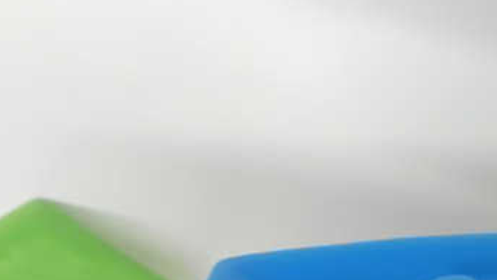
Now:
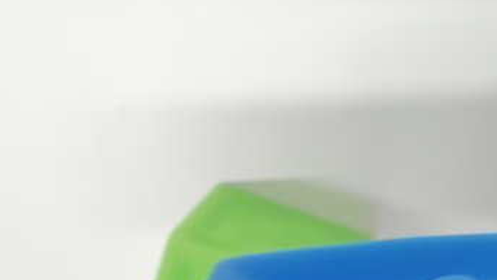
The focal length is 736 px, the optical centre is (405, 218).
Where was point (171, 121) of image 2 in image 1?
[3, 121]
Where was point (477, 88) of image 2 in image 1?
[346, 182]
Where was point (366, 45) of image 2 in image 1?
[239, 105]
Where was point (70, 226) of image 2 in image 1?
out of view
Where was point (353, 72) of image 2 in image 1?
[218, 128]
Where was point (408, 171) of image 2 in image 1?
[252, 245]
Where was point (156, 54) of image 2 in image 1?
[4, 46]
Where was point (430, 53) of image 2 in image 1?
[306, 133]
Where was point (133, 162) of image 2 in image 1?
out of view
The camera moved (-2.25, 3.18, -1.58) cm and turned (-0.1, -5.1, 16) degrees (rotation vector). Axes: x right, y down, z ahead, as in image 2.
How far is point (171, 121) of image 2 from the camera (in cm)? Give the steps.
In image 1: (3, 121)
Lens distortion: small
Without the rotation = (3, 121) rotated by (0.1, 5.1, -16) degrees = (73, 225)
Disparity in y = 225 − 121 = 104 px
Pixels from centre = 225 − 218 = 7 px
Depth = (focal length × move down − pixels from centre × move ahead) ÷ disparity = (736 × 3.18 − 7 × (-1.58)) ÷ 104 = (2340.48 − (-11.06)) ÷ 104 = 2351.54 ÷ 104 = 22.6 cm
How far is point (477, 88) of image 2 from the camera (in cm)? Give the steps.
In image 1: (346, 182)
Lens distortion: small
Without the rotation = (346, 182) rotated by (0.1, 5.1, -16) degrees = (403, 189)
Disparity in y = 189 − 88 = 101 px
Pixels from centre = 189 − 218 = -29 px
Depth = (focal length × move down − pixels from centre × move ahead) ÷ disparity = (736 × 3.18 − (-29) × (-1.58)) ÷ 101 = (2340.48 − 45.82) ÷ 101 = 2294.66 ÷ 101 = 22.7 cm
